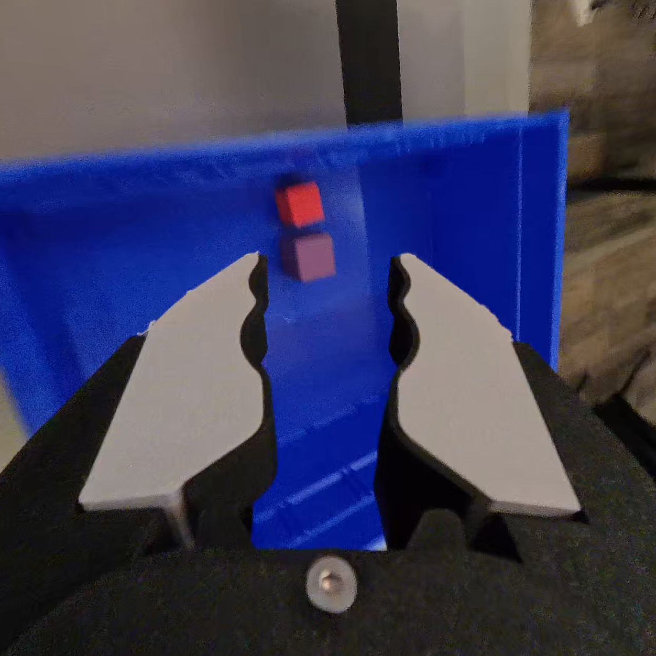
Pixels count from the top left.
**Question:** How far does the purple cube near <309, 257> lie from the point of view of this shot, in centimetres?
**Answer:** Maybe 25.3 centimetres.

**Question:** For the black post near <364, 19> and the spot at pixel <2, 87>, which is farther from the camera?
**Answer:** That's the black post near <364, 19>.

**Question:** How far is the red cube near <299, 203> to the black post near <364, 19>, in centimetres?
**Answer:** Somewhere around 13.1 centimetres.

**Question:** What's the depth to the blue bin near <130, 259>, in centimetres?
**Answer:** About 22.9 centimetres.

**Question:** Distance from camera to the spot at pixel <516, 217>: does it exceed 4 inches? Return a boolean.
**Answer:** true

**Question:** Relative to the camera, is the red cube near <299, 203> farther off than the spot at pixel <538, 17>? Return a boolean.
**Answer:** false

